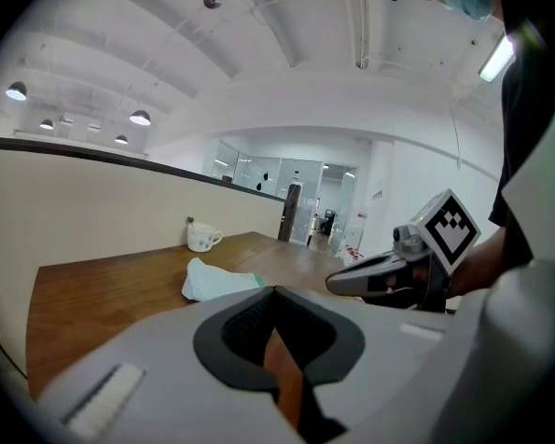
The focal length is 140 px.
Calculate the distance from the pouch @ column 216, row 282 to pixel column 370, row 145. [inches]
~164.5 inches
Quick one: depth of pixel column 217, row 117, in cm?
~247.9 centimeters
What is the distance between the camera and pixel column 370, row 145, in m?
~2.917 meters
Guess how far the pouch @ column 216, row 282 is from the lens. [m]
~0.285 meters
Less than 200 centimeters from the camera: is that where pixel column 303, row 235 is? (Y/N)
N
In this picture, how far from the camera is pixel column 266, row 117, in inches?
~81.3 inches
